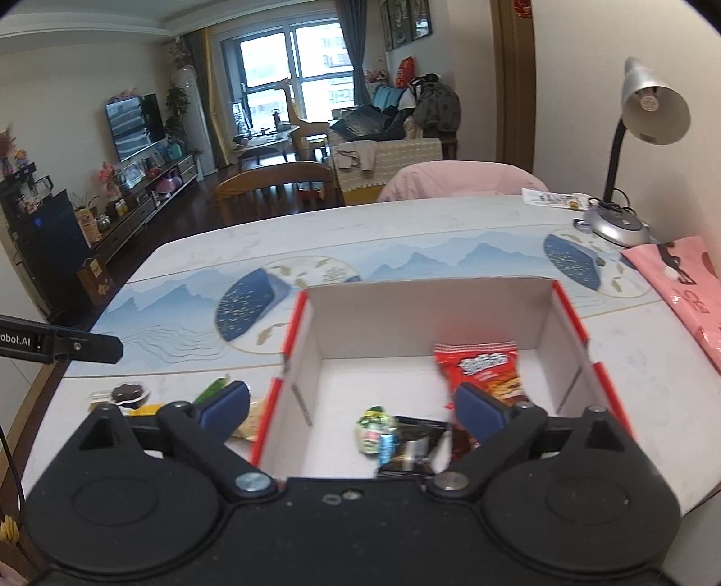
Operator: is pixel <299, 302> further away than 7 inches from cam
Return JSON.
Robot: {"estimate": true}
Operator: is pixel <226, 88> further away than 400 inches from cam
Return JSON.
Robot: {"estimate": false}
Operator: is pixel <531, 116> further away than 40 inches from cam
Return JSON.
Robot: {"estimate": true}
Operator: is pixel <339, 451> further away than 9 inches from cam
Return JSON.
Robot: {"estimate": true}
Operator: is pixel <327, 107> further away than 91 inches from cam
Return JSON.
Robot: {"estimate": true}
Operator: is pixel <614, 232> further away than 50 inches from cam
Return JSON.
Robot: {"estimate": false}
